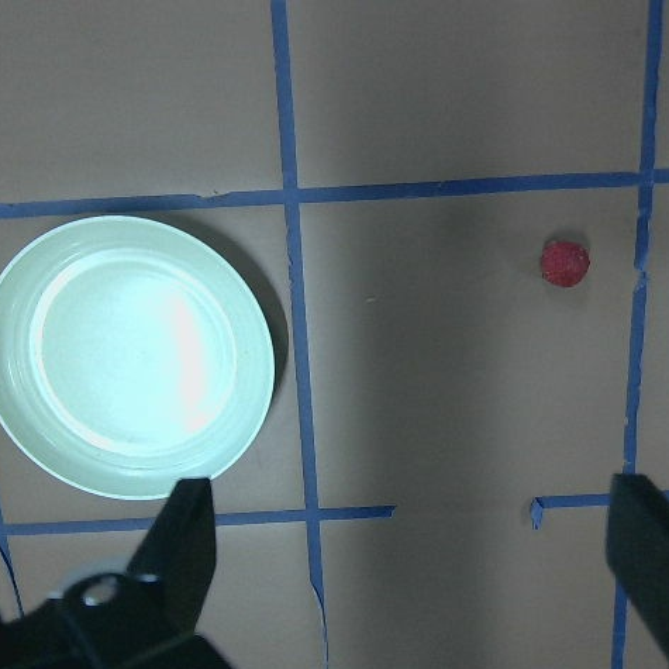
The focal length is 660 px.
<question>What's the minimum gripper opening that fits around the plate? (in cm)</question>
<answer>20.0 cm.</answer>
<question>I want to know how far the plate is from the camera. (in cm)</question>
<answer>46.3 cm.</answer>
